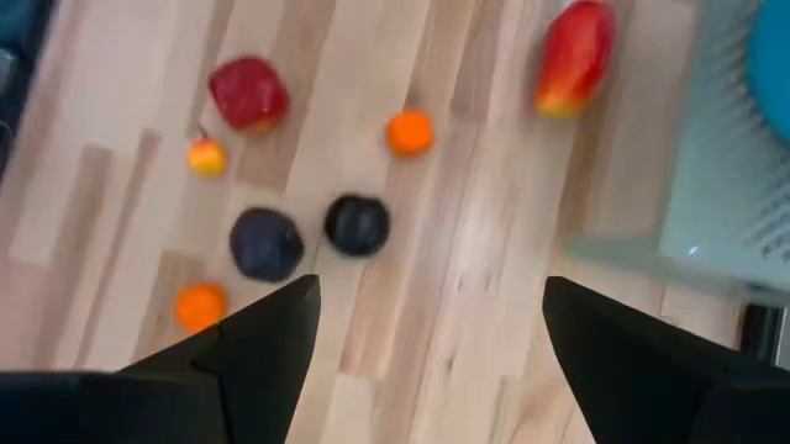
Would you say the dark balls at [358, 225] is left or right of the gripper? left
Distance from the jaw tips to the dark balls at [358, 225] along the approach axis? 21.3 centimetres
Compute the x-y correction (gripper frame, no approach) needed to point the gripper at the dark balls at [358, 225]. left: 4.2 centimetres, down: 6.0 centimetres
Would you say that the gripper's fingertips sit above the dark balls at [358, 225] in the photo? no
